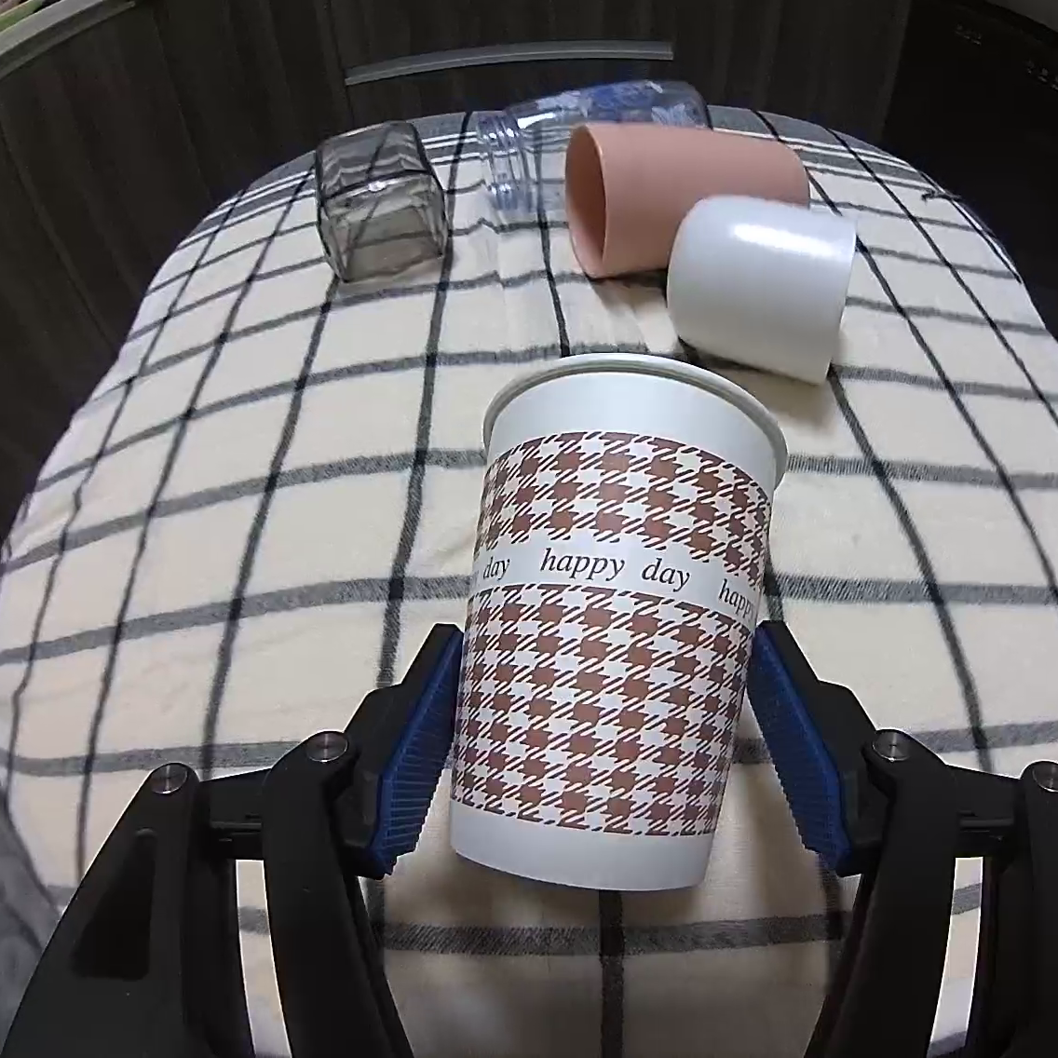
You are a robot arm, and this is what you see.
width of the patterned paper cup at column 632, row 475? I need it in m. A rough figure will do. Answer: 0.05m
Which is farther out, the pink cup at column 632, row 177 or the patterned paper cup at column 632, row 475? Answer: The pink cup
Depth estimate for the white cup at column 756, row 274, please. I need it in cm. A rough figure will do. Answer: 18cm
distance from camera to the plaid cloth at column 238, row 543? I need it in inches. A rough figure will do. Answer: 7in
